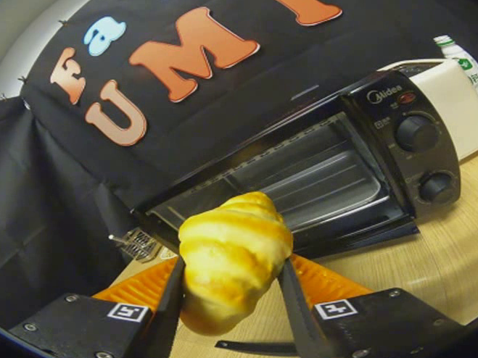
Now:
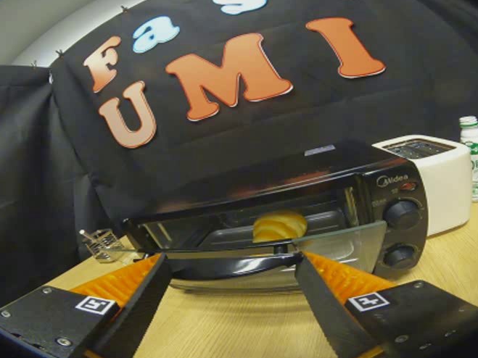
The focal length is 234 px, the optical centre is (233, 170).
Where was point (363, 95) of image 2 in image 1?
[333, 38]
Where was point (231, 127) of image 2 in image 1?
[216, 97]
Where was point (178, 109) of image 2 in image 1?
[159, 95]
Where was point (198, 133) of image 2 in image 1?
[187, 112]
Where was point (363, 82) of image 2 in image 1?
[327, 27]
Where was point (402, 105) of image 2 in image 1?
[377, 35]
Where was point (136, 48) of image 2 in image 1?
[93, 52]
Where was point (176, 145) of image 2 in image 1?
[171, 129]
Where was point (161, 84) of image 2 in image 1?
[132, 77]
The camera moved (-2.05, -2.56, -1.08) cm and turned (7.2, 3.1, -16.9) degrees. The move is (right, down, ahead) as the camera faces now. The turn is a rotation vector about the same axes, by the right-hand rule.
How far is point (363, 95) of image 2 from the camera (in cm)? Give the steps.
Match in image 1: (333, 38)
Lens distortion: too large to triangulate
Estimated depth ~ 58.3 cm
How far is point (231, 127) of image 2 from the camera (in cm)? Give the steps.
Match in image 1: (216, 97)
Lens distortion: too large to triangulate
Estimated depth ~ 71.9 cm
